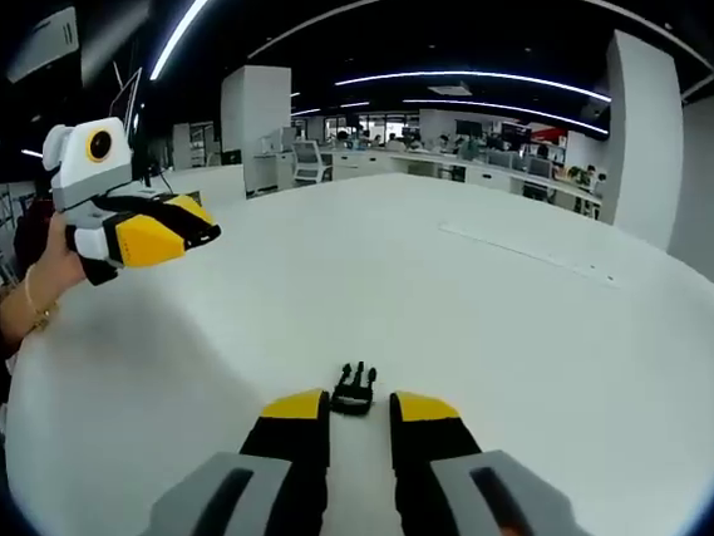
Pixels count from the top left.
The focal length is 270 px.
### What's the length of the vector from the surface at <554, 407> to the table @ <464, 306> (cm)?
Best guess: 11.7 centimetres.

### What is the depth value of the table @ <464, 306> (cm)?
Close to 21.6 centimetres.

### How far does the surface at <241, 143> lie from the point of view of this shot (cm)?
382.4 centimetres.

### Please tell me the depth of the surface at <554, 407> as seen from the camera. Answer in cm.
It's roughly 11.6 centimetres from the lens.

### how far away is the surface at <201, 239> from the camera in this shot
Answer in cm.
It's about 14.0 centimetres away.

### Which lies at a shorter distance from the camera: the surface at <237, 117> or the surface at <181, 209>?
I'd say the surface at <181, 209>.

### Please determine how far apart the surface at <201, 239> and the surface at <279, 305> are. Answer in cm.
My estimate is 9.8 centimetres.

